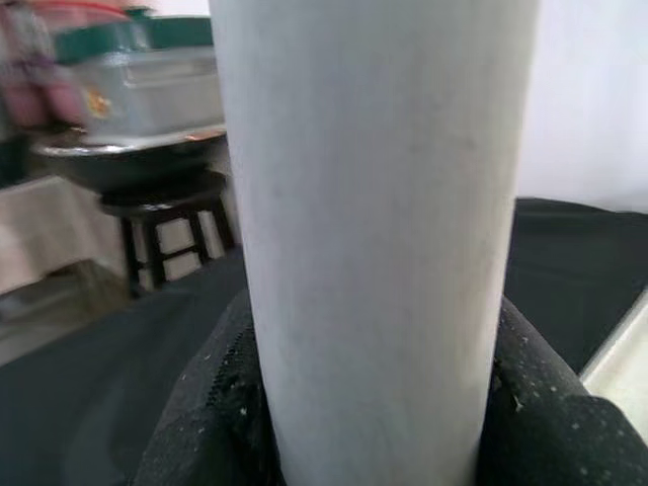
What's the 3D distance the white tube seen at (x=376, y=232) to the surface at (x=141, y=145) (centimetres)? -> ~87.2 cm
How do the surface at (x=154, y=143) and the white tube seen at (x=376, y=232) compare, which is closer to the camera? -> The closer one is the white tube seen at (x=376, y=232).
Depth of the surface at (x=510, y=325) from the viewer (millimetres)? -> Approximately 70 mm.
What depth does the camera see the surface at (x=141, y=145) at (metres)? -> I'd say 0.818 m.
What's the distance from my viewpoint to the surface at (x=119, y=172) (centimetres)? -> About 83.8 cm.
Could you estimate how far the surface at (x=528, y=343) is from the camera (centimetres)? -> Approximately 6.6 cm.
